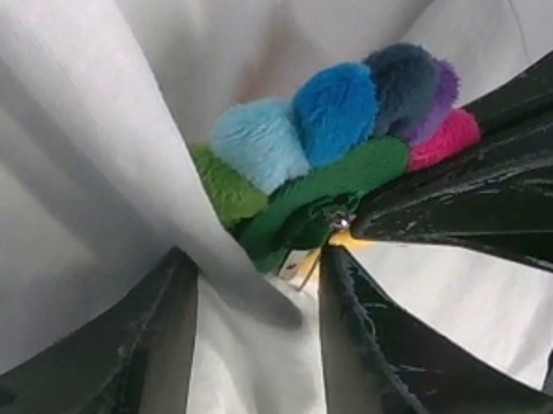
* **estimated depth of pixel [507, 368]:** 300 millimeters
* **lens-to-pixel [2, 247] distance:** 118 millimeters
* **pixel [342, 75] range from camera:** 124 millimeters
